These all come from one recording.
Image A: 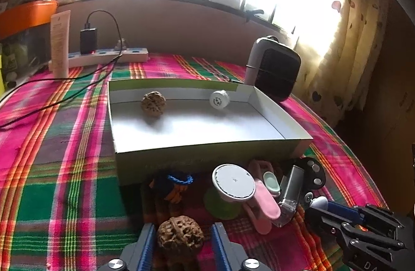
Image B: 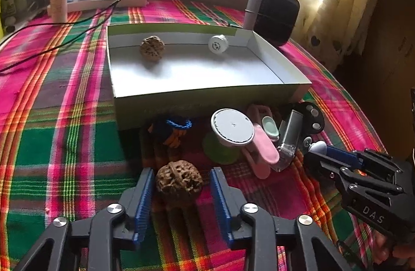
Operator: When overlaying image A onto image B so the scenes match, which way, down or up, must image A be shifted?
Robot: up
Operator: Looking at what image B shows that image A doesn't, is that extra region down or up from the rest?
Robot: down
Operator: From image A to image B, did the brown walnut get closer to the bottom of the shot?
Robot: no
